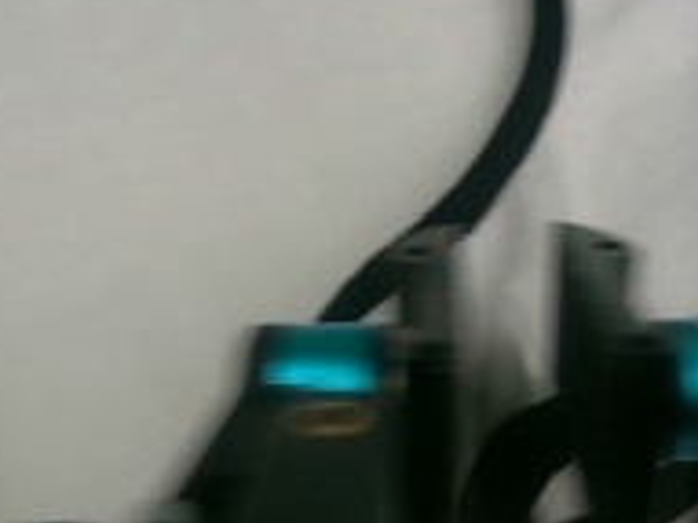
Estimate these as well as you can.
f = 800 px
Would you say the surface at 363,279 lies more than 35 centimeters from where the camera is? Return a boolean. False
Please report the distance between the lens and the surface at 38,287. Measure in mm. 161 millimeters.
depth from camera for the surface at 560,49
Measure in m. 0.19 meters.
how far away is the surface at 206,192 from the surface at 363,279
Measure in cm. 4 centimeters.
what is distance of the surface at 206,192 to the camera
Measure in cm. 17 centimeters.
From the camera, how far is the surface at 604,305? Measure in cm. 9 centimeters.
